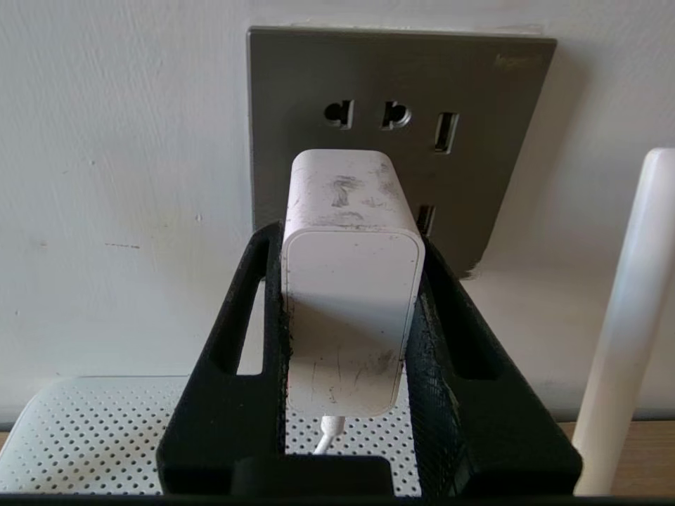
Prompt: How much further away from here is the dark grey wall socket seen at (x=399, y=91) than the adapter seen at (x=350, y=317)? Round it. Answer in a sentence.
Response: Seen from the camera, the dark grey wall socket seen at (x=399, y=91) lies further off than the adapter seen at (x=350, y=317) by about 4 centimetres.

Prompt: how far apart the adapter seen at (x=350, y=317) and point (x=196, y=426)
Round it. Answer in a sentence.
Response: Measured in 3D, the distance from the adapter seen at (x=350, y=317) to point (x=196, y=426) is 5 centimetres.

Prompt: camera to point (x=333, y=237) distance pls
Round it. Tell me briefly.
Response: Measured from the camera, point (x=333, y=237) is 10 centimetres away.

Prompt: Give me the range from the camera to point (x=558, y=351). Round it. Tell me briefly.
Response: The z-distance from the camera to point (x=558, y=351) is 24 centimetres.

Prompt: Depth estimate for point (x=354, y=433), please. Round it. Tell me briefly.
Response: The distance between the lens and point (x=354, y=433) is 21 centimetres.

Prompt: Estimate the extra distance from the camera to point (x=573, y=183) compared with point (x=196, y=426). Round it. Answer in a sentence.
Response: Along the optical axis, point (x=573, y=183) is offset behind point (x=196, y=426) by 11 centimetres.

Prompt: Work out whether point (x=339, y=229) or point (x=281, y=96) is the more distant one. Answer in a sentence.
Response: Measured from the camera, the farther of point (x=339, y=229) and point (x=281, y=96) is point (x=281, y=96).

